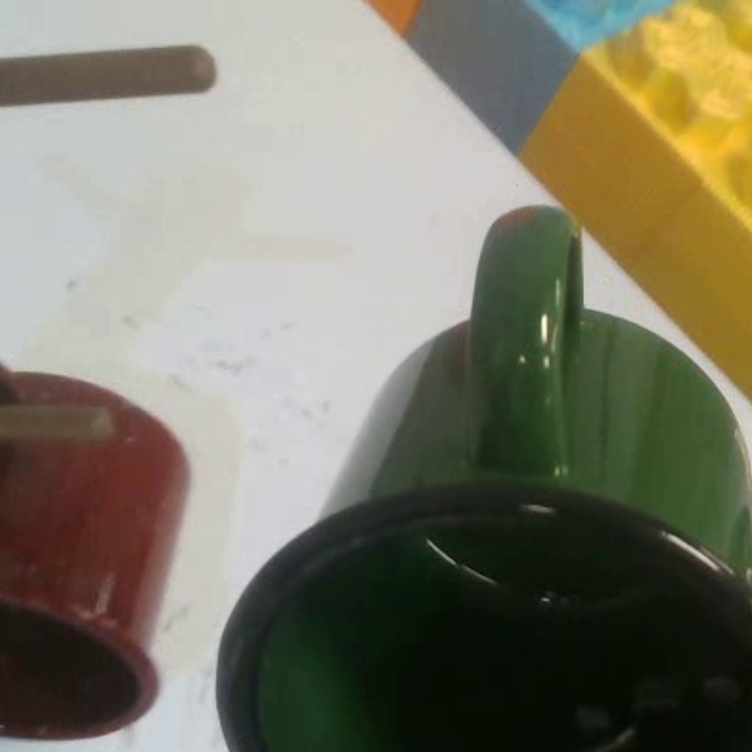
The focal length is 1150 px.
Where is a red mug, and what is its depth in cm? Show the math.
Location: (62, 546)
Endpoints: (63, 377), (63, 739)
Span in the image = 739 - 377 = 362 px
Actual span ≈ 12.0 cm
Distance from the camera = focal length × actual span / span in the image = 1150 × 12.0 / 362 = 38.1 cm
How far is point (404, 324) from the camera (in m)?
0.611
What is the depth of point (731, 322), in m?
0.997
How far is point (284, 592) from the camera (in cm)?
15.7
